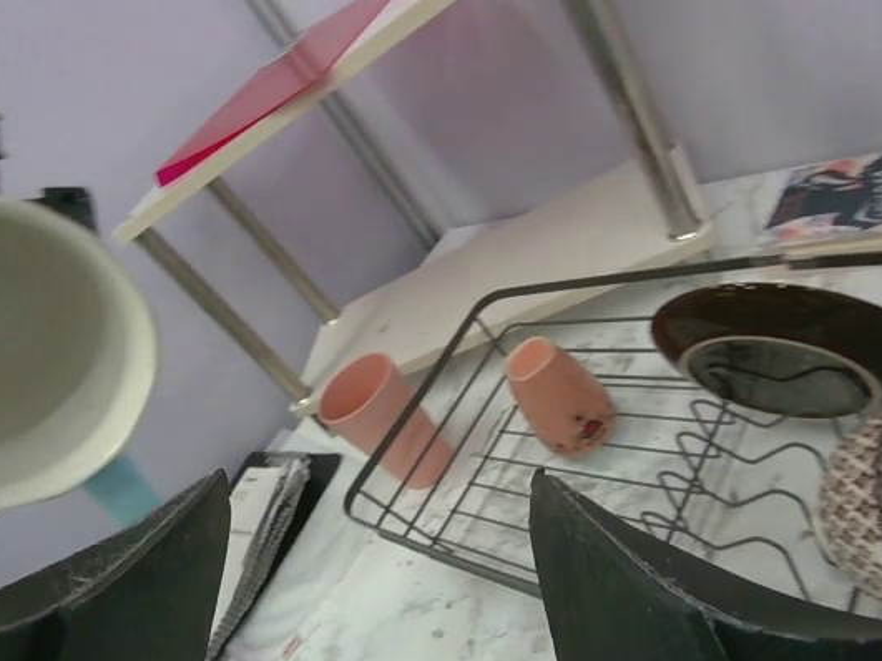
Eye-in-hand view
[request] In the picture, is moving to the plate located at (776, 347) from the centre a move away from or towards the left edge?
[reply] away from
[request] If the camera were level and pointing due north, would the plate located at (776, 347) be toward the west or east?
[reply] east
